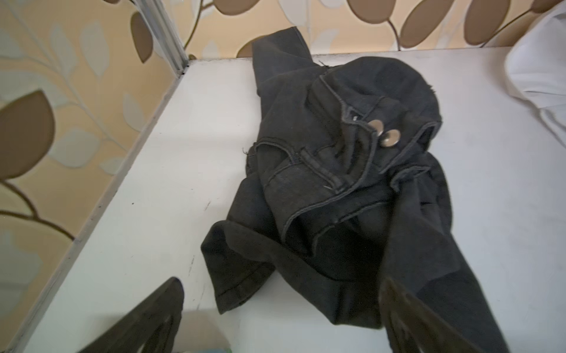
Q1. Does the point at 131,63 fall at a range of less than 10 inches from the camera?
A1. no

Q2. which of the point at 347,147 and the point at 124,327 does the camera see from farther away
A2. the point at 347,147

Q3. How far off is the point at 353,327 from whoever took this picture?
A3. about 7.1 inches

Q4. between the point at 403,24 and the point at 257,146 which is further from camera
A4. the point at 403,24

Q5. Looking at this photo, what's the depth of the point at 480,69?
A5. about 13.8 inches

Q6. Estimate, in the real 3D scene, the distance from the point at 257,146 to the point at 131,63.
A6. about 13.1 inches

